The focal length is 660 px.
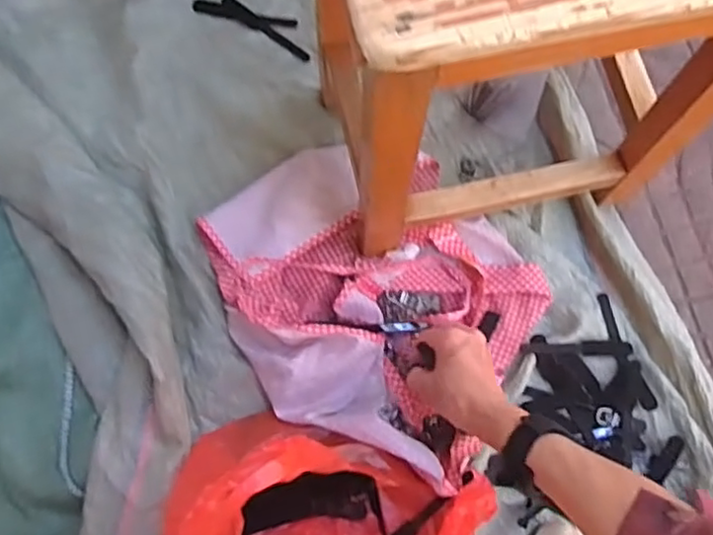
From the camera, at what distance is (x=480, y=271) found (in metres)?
0.707

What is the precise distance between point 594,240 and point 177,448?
48.7 centimetres

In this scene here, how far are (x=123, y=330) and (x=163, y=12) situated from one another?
38.6 centimetres

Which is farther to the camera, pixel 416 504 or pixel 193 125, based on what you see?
pixel 193 125

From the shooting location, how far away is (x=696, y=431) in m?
0.668

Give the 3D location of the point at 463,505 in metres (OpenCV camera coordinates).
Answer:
(0.100, 0.223, 0.614)

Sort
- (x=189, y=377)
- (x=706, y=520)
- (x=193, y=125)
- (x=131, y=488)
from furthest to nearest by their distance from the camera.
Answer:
1. (x=193, y=125)
2. (x=189, y=377)
3. (x=131, y=488)
4. (x=706, y=520)

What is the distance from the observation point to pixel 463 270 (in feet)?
2.338

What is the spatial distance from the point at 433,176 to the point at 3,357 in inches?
19.10

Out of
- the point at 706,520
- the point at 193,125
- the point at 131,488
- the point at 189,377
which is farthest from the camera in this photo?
the point at 193,125

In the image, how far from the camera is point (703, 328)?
0.722 m

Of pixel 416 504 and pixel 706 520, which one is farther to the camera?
pixel 416 504

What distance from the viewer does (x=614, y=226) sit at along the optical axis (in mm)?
731

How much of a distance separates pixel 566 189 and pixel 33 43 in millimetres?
611

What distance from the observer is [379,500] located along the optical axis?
0.651 m

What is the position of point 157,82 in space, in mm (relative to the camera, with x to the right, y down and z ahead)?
(-230, -214, 761)

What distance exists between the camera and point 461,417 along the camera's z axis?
1.821ft

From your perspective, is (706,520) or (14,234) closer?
(706,520)

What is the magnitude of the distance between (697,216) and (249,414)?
1.800ft

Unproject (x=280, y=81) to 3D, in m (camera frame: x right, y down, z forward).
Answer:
(-0.090, -0.221, 0.779)

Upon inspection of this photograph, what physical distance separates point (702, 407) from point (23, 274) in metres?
0.725

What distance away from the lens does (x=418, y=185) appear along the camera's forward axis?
725 millimetres

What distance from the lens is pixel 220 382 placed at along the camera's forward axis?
68.8cm
